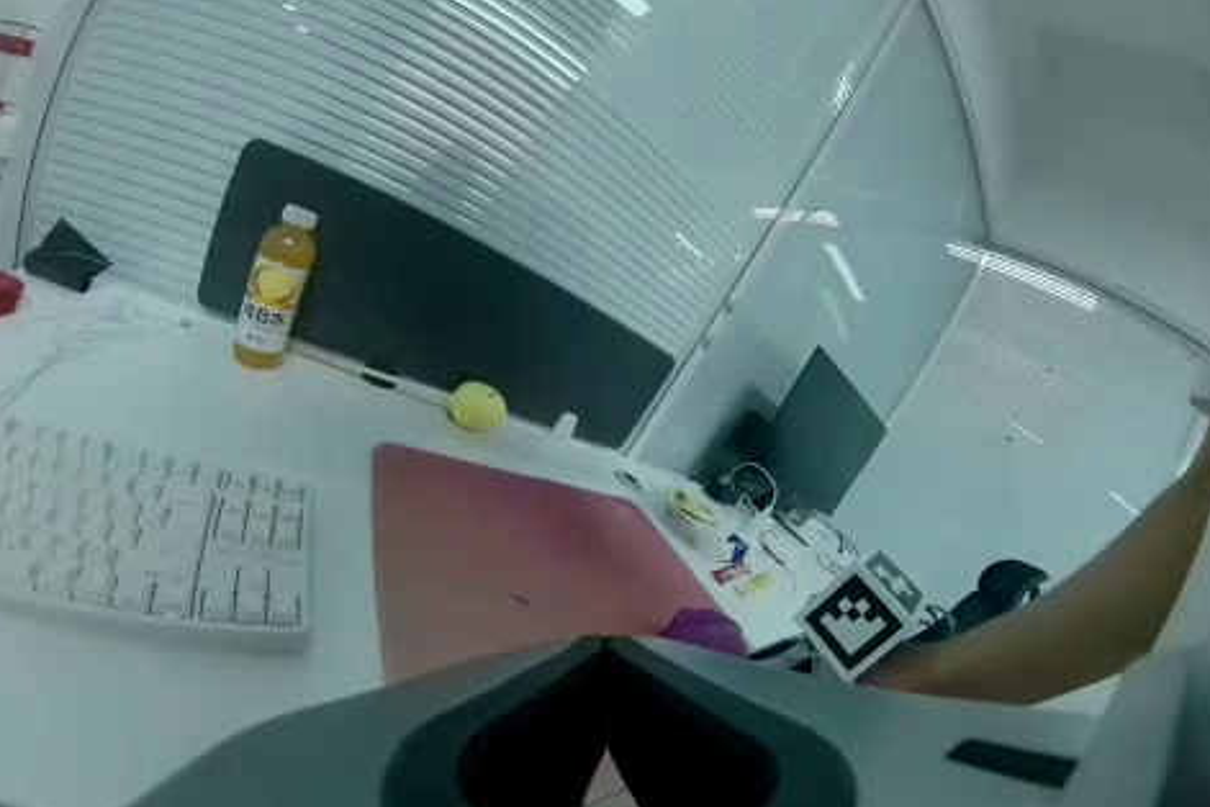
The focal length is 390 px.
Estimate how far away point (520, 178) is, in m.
0.52
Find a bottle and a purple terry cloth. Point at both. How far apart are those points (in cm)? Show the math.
Bottle: at (283, 263), depth ≈ 33.4 cm
Purple terry cloth: at (705, 628), depth ≈ 36.0 cm
Gap across the image ≈ 59.5 cm
Depth gap = 36.0 - 33.4 = 2.6 cm
Distance = √(gap across the image² + depth gap²) = √(59.5² + 2.6²) = 59.6 cm
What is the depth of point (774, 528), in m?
1.11
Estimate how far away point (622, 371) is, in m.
0.74
